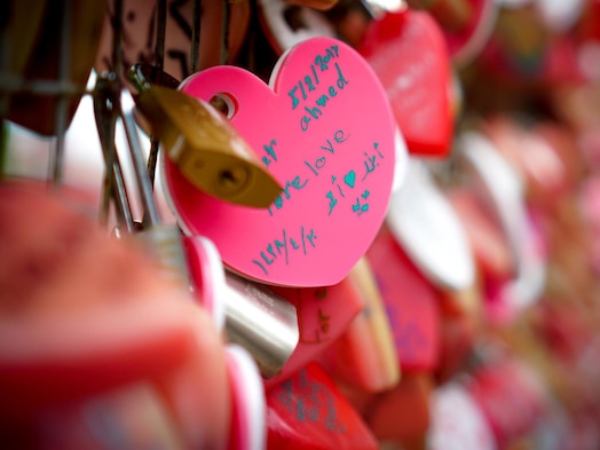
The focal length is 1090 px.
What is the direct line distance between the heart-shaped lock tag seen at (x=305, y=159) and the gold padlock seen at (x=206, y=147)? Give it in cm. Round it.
5 cm
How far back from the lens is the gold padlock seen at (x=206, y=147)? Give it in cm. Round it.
24 cm
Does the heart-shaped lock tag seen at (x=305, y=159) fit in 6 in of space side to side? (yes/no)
Yes
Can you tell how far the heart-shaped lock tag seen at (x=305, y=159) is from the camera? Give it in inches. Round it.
11 in
